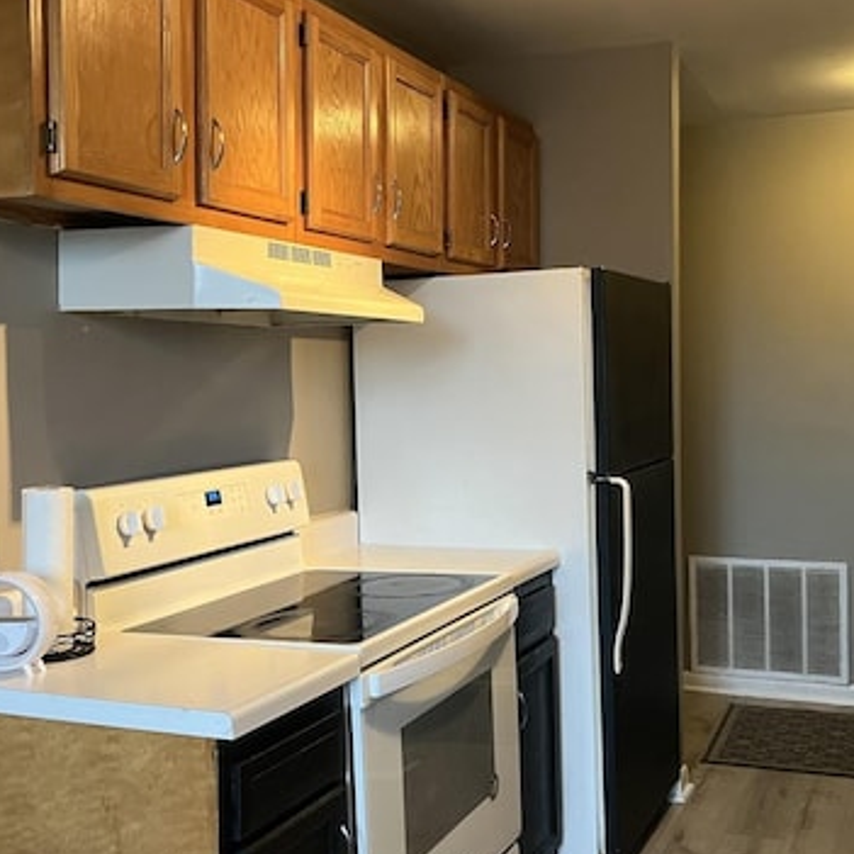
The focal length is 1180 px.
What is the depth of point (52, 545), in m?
2.078
